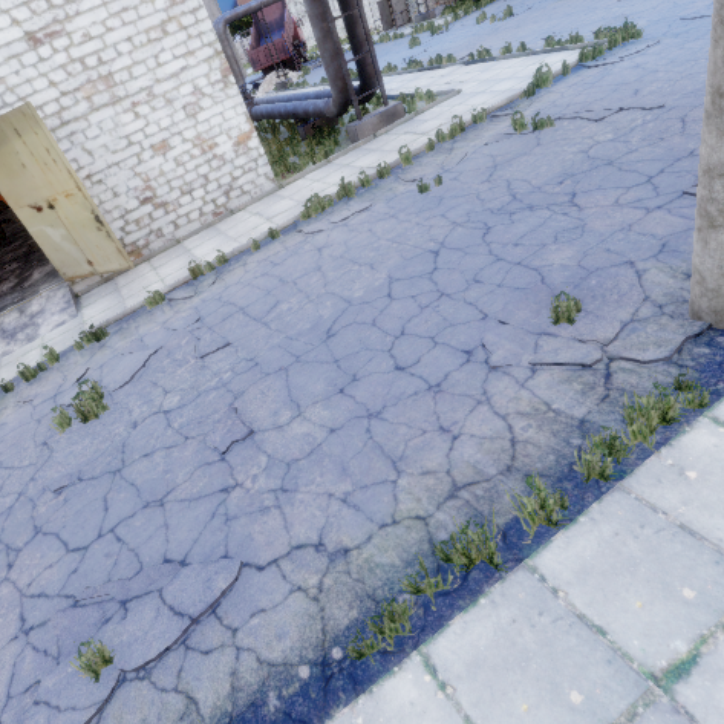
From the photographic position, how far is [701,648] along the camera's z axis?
10.5 ft

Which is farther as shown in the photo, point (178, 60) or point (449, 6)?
point (449, 6)

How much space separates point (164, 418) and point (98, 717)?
3593mm

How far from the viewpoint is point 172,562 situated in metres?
4.73

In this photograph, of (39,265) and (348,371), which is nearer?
(348,371)

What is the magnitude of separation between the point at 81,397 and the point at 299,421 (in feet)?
12.4

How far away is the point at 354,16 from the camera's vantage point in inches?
536

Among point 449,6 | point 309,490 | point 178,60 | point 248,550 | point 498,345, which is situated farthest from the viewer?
point 449,6

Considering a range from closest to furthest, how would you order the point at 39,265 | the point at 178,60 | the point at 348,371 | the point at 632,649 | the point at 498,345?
the point at 632,649 < the point at 498,345 < the point at 348,371 < the point at 178,60 < the point at 39,265

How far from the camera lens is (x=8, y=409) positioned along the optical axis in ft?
27.5

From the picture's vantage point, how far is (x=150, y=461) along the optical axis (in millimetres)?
6031

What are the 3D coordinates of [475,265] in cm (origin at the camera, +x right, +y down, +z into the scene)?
(161, -142, 731)

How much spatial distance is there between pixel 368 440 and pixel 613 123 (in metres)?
8.53

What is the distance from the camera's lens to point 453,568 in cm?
395

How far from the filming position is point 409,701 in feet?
11.0

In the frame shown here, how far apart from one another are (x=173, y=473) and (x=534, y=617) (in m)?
4.09

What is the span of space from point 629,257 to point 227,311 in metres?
6.21

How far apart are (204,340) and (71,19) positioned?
28.4 ft

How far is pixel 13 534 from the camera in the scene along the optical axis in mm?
5720

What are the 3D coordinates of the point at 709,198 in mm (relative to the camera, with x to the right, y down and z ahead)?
(2908, -1400, 4422)

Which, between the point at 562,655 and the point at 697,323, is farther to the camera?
the point at 697,323

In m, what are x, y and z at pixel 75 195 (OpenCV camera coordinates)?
(-6.34, -3.69, 10.09)

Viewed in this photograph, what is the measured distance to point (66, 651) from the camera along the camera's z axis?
4.27 meters
